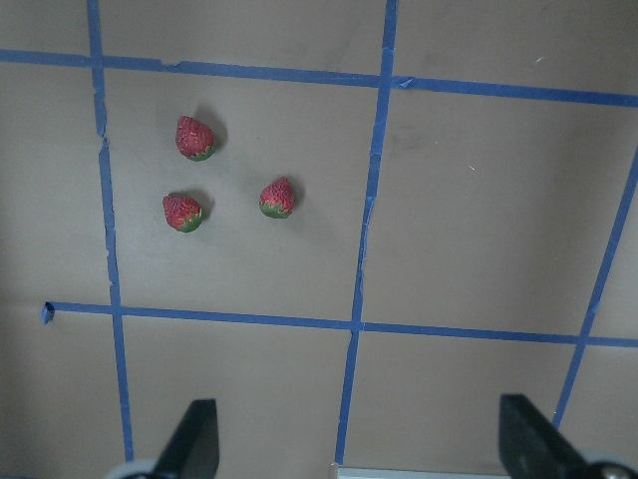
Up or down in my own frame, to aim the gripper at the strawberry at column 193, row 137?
Up.

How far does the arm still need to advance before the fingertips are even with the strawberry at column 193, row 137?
9 inches.

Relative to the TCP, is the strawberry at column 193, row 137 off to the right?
No.

